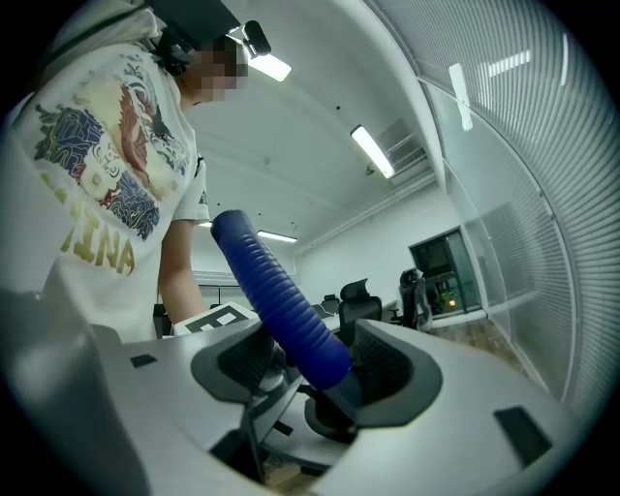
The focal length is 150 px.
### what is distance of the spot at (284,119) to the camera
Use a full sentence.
The estimated depth of the spot at (284,119) from the camera is 6.1 feet.

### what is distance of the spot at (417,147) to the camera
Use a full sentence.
The estimated depth of the spot at (417,147) from the camera is 7.3 feet.

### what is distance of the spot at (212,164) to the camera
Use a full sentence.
The estimated depth of the spot at (212,164) from the camera is 7.3 feet.

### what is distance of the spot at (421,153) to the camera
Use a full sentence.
The estimated depth of the spot at (421,153) from the camera is 7.0 feet.

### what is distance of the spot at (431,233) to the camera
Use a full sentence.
The estimated depth of the spot at (431,233) from the camera is 8.7 feet.

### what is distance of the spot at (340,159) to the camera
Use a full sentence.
The estimated depth of the spot at (340,159) from the camera is 8.9 feet.

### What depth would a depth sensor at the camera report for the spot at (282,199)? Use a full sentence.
The spot at (282,199) has a depth from the camera of 11.6 feet.

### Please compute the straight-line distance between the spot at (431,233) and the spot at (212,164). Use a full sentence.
A straight line from the spot at (431,233) to the spot at (212,164) would be 15.3 feet long.

